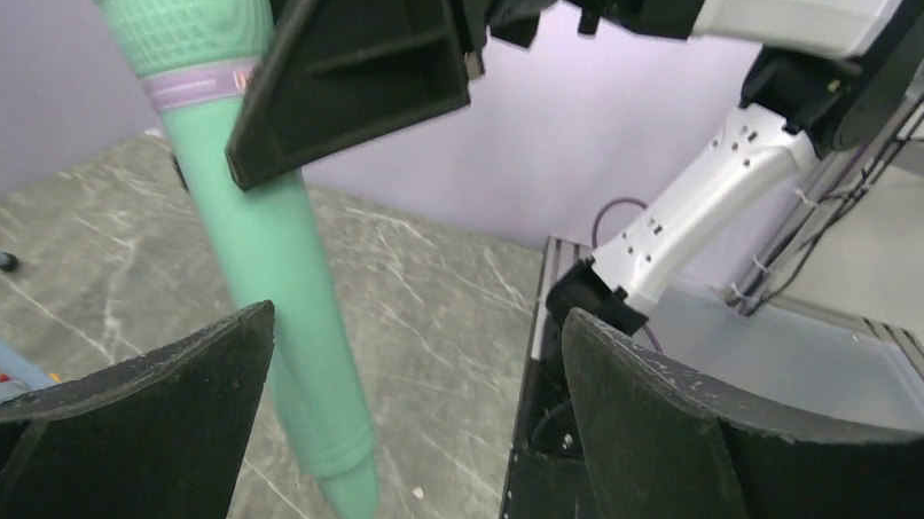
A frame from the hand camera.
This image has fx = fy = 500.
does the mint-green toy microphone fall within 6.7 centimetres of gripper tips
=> no
